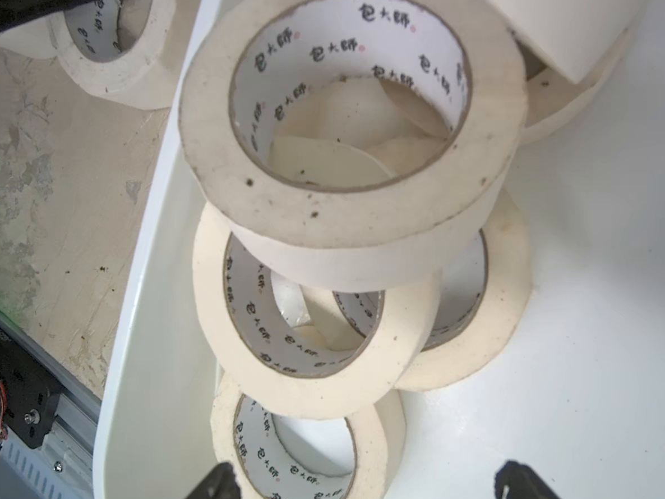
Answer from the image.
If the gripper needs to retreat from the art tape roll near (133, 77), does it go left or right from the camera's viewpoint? right
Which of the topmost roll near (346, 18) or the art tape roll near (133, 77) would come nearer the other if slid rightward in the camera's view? the art tape roll
